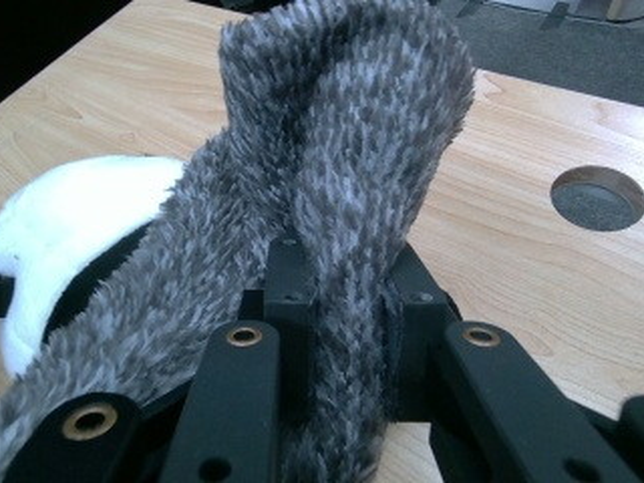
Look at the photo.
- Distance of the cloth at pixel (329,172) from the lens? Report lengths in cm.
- The camera is 9.1 centimetres from the cloth at pixel (329,172).
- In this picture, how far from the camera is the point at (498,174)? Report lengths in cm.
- I'd say 29.2 centimetres.
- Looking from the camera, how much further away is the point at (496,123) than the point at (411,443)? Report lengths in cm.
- About 10.1 centimetres.
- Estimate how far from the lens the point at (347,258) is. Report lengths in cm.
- Maybe 8.7 centimetres.
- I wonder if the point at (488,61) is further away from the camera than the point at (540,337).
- yes
